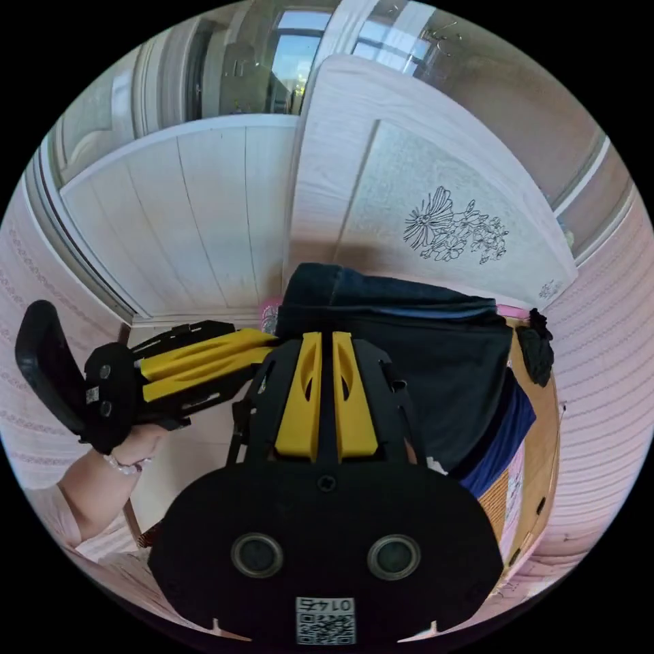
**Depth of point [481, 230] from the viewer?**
30.6 centimetres

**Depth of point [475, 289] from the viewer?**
49.3 centimetres

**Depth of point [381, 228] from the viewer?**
31.6 centimetres

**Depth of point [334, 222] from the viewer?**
30.4 centimetres

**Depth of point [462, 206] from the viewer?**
26.2 centimetres

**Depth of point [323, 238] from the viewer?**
33.4 centimetres

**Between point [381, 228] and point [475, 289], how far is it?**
41.7 centimetres

